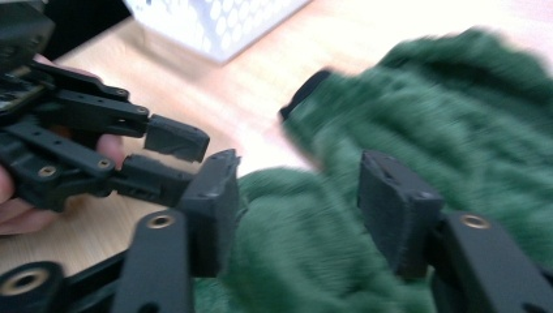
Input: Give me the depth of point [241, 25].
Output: Maybe 28.0 cm.
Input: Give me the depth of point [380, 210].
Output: Maybe 8.6 cm.
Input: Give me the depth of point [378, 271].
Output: Maybe 13.3 cm.
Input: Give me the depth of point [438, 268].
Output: Maybe 6.9 cm.
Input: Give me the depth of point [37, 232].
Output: Maybe 20.8 cm.
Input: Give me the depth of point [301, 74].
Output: Maybe 25.5 cm.
